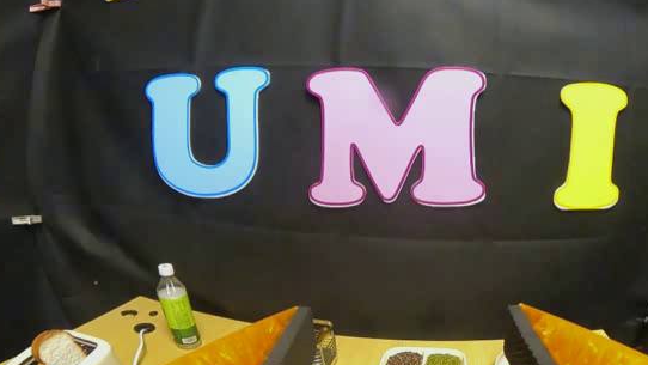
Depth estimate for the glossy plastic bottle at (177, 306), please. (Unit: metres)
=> 0.724 metres
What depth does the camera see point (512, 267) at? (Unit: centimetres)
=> 74.6 centimetres
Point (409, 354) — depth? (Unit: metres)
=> 0.675 metres
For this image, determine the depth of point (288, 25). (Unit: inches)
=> 31.6 inches
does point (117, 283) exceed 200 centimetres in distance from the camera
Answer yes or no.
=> No
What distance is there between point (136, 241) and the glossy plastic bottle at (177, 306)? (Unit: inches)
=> 13.9 inches
